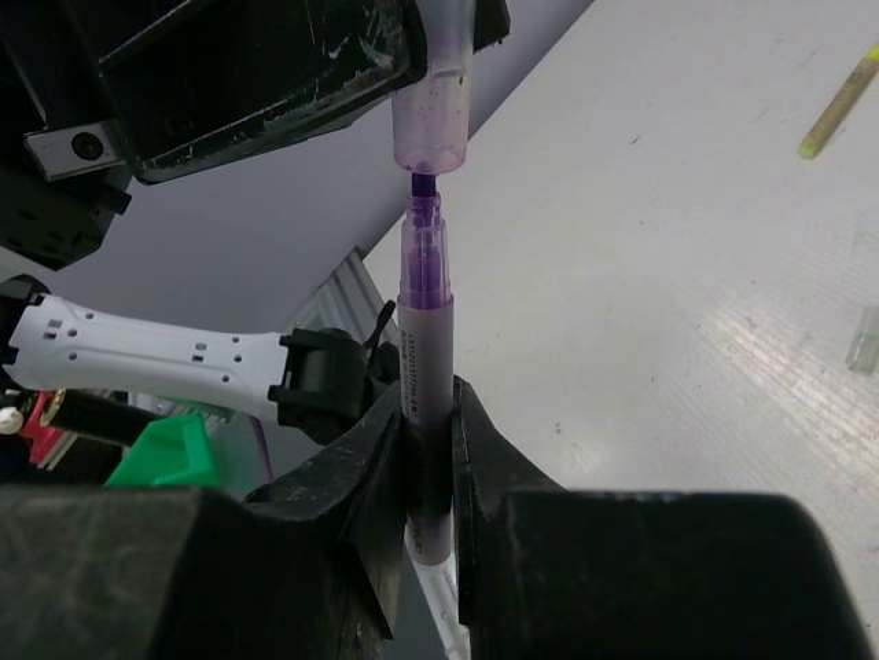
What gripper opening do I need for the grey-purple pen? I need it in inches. 0.4 inches.
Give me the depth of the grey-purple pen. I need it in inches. 3.9 inches.
